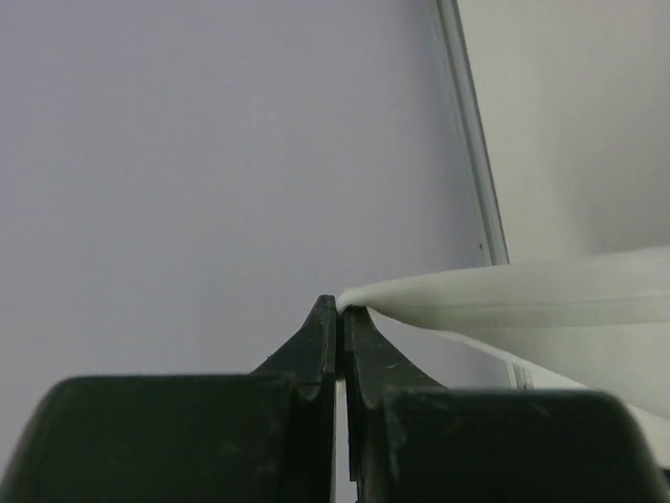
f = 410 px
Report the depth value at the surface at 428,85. Maybe 23.4 in.
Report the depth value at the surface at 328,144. Maybe 17.6 in.
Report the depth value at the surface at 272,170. Maybe 15.5 in.
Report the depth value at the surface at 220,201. Maybe 13.9 in.
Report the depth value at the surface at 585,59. Maybe 17.3 in.
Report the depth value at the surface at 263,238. Maybe 14.7 in.
